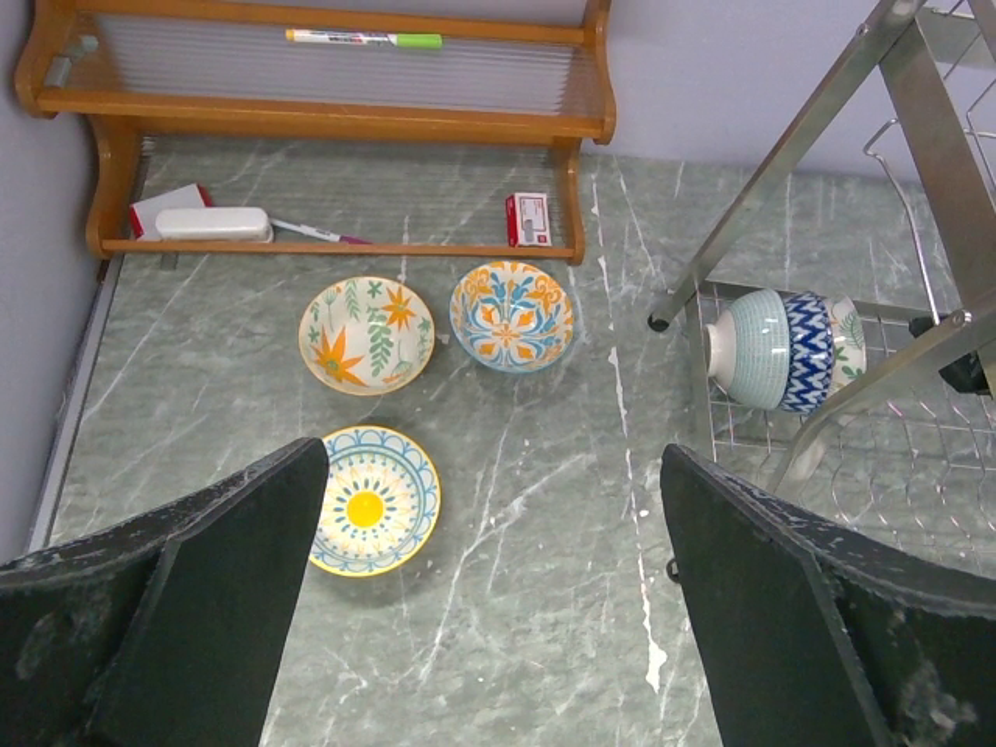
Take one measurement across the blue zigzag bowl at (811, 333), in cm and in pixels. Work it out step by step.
Real span ≈ 3.4 cm
Opposite edges: (791, 352), (833, 354)
Apparent span = √((833 - 791)² + (354 - 352)²) = 42 px
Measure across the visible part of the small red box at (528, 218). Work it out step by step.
Real span ≈ 4.5 cm
Opposite edges: (508, 220), (548, 218)
Apparent span = √((548 - 508)² + (220 - 218)²) = 40 px
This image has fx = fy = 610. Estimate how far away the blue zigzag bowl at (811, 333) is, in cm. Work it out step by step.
Distance = focal length · real span / apparent span = 610 · 3.4 / 42 = 49.4 cm
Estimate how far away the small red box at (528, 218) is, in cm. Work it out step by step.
Distance = focal length · real span / apparent span = 610 · 4.5 / 40 = 68.6 cm
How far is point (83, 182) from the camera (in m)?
0.589
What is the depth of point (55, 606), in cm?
6.1
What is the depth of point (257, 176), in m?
0.670
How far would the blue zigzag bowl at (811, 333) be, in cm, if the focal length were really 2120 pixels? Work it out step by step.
Distance = focal length · real span / apparent span = 2120 · 3.4 / 42 = 171.6 cm
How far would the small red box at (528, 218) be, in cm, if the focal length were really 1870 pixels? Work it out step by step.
Distance = focal length · real span / apparent span = 1870 · 4.5 / 40 = 210.4 cm
